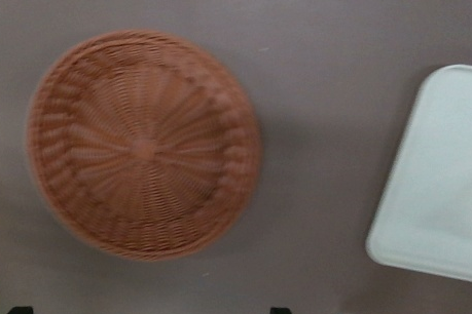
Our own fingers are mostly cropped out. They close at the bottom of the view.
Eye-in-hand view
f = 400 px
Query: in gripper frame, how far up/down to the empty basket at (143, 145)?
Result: Shift 4.4cm up.
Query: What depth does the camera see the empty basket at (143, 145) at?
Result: Depth: 53.7cm.
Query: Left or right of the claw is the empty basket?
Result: Left, as far as I can tell.
